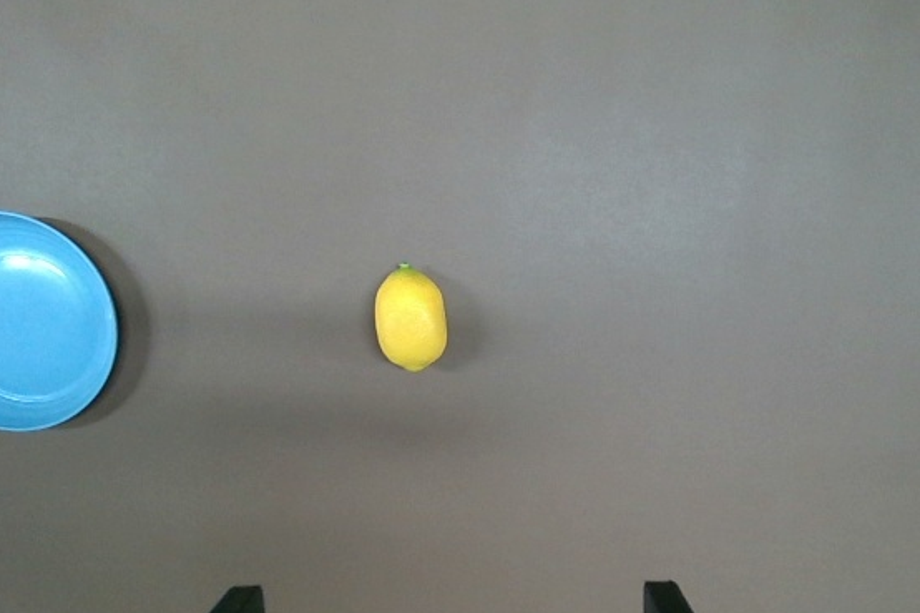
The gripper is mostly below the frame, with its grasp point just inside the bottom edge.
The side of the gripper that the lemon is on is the left.
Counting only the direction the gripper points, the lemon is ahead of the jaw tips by 384 millimeters.
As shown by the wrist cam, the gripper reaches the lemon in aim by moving up.
